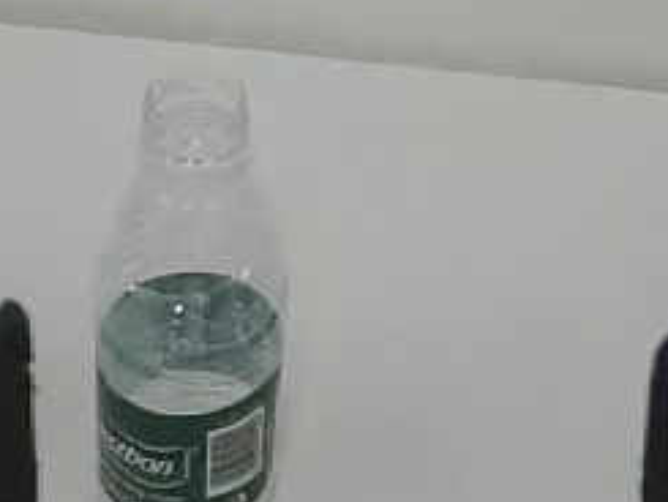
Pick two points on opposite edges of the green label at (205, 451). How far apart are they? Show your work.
True size ~ 5.4 cm
Edges: (99, 451), (271, 451)
Size in pixels = 271 - 99 = 172 px
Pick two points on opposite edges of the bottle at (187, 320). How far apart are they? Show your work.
True size ~ 5.4 cm
Edges: (99, 320), (282, 320)
Size in pixels = 282 - 99 = 183 px
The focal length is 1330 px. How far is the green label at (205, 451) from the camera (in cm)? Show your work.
Distance = focal length * true size / size in pixels = 1330 * 5.4 / 172 = 41.8 cm
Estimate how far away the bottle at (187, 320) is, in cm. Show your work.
Distance = focal length * true size / size in pixels = 1330 * 5.4 / 183 = 39.2 cm
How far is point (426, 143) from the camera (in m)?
0.650
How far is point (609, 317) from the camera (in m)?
0.558
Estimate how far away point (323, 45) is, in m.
0.720
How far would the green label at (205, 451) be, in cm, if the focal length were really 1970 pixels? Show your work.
Distance = focal length * true size / size in pixels = 1970 * 5.4 / 172 = 61.8 cm
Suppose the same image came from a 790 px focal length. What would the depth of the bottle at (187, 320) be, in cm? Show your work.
Distance = focal length * true size / size in pixels = 790 * 5.4 / 183 = 23.3 cm
